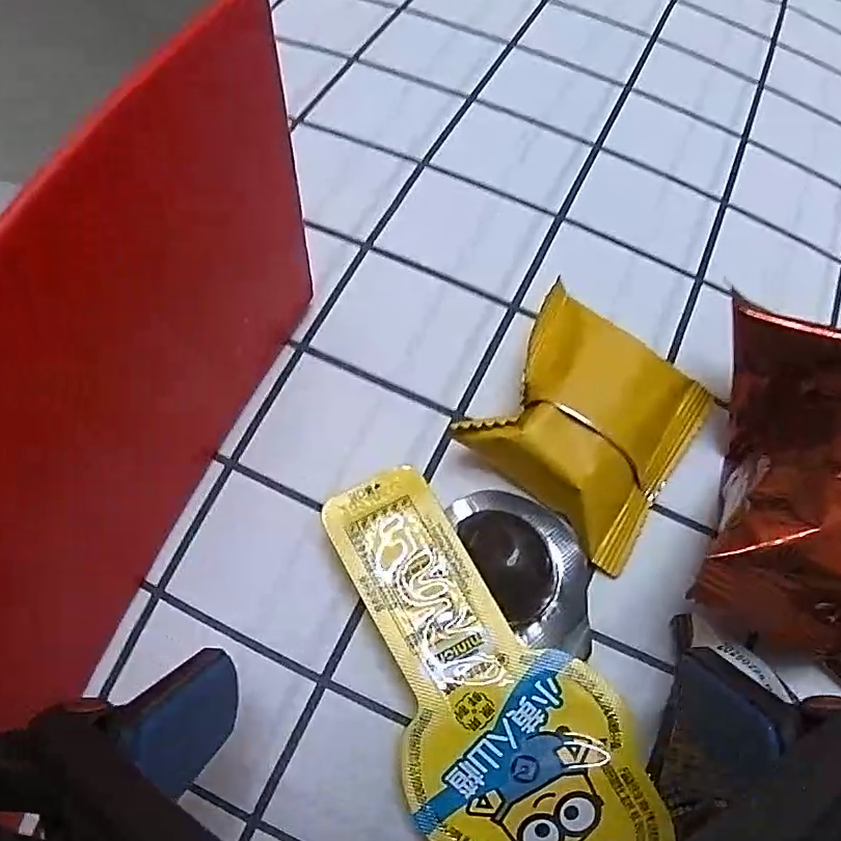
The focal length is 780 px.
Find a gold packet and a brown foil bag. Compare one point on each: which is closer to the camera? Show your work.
Gold packet: at (607, 416), depth: about 18.4 cm
Brown foil bag: at (820, 558), depth: about 14.6 cm
Compare the depths: 14.6 < 18.4
Closer: brown foil bag
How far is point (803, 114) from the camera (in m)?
0.262
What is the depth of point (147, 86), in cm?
10.3
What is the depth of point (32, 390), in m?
0.111
